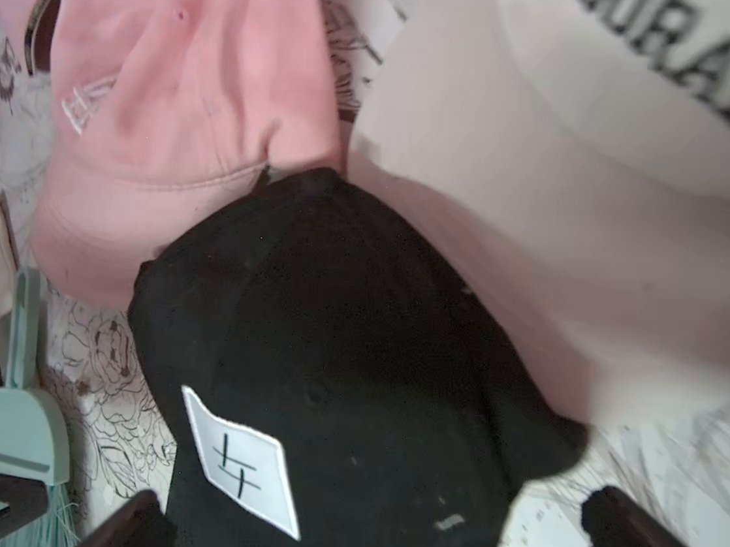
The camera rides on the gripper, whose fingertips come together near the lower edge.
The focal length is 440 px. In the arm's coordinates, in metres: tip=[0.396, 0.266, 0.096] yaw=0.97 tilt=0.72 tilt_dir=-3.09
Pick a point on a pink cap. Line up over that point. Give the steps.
Pink cap: pixel (192, 75)
Spot straight below the gripper: (436, 465)
Error right in the image ≈ -0.113 m
Error up in the image ≈ 0.137 m
Image right, in the arm's axes = (cos(yaw), sin(yaw)) = (cos(0.97), sin(0.97)) = (0.565, 0.825)
Image up, in the arm's axes = (-sin(yaw), cos(yaw)) = (-0.825, 0.565)
Move = error right × image right + error up × image up = -0.113 × (0.565, 0.825) + 0.137 × (-0.825, 0.565) = (-0.177, -0.016) m
Goal = tip + move = (0.396, 0.266) + (-0.177, -0.016) = (0.219, 0.250) m
Distance to move = √((-0.177)² + (-0.016)²) = 0.178 m
Lined up before the move (within 0.02 m)? 0.178 ≥ 0.02, so no
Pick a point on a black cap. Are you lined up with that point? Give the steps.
Black cap: pixel (305, 312)
Spot straight below the gripper: (436, 465)
Error right in the image ≈ -0.039 m
Error up in the image ≈ 0.041 m
Image right, in the arm's axes = (cos(yaw), sin(yaw)) = (cos(0.97), sin(0.97)) = (0.565, 0.825)
Image up, in the arm's axes = (-sin(yaw), cos(yaw)) = (-0.825, 0.565)
Move = error right × image right + error up × image up = -0.039 × (0.565, 0.825) + 0.041 × (-0.825, 0.565) = (-0.056, -0.009) m
Goal = tip + move = (0.396, 0.266) + (-0.056, -0.009) = (0.340, 0.257) m
Distance to move = √((-0.056)² + (-0.009)²) = 0.057 m
Lined up (within 0.02 m)? 0.057 ≥ 0.02, so no
